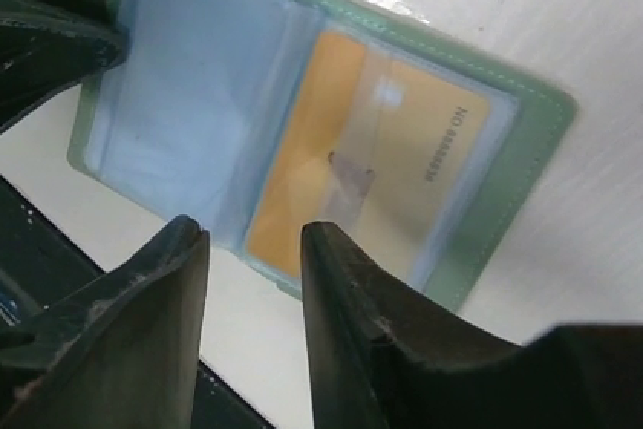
[request] The gold credit card stays put; if you carried the card holder at (271, 104) there, would you move it right or left across the image?
[reply] right
[request] Is the card holder at (271, 104) too wide to fit between gripper fingers opened all the way to 0.07 m? Return a boolean.
[reply] true
